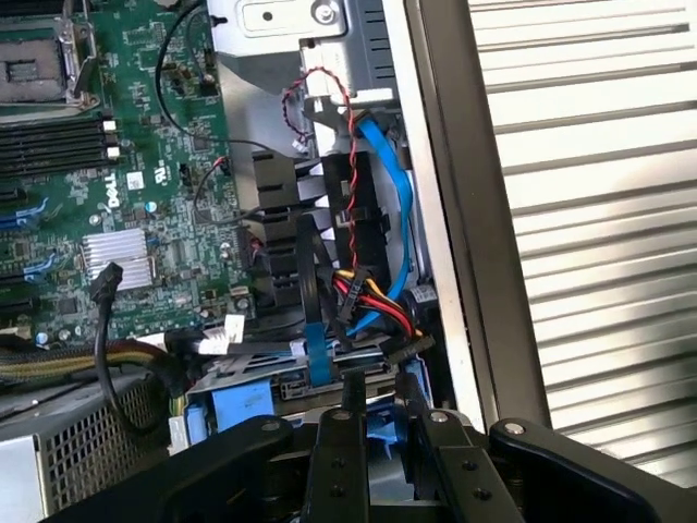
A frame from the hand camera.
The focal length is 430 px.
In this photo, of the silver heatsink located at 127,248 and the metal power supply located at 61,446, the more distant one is the silver heatsink.
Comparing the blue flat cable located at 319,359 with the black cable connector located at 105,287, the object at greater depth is the black cable connector.
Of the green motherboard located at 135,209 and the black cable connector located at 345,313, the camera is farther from the green motherboard.
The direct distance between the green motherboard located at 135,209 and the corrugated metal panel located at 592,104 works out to 17 in.
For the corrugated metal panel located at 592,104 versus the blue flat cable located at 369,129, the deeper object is the corrugated metal panel.
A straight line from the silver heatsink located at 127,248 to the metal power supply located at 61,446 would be 6 in long.
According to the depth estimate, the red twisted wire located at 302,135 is 14 in from the camera.
